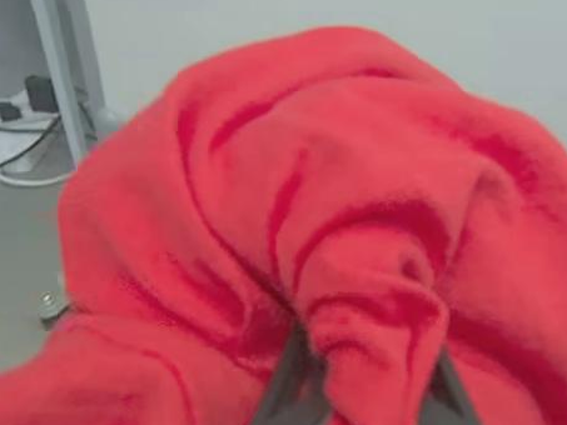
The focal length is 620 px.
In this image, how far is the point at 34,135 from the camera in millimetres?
1188

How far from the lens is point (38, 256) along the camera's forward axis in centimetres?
98.3

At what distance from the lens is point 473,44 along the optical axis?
1.813 feet

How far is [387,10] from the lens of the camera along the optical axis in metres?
0.576

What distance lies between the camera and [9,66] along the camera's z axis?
1.423 meters
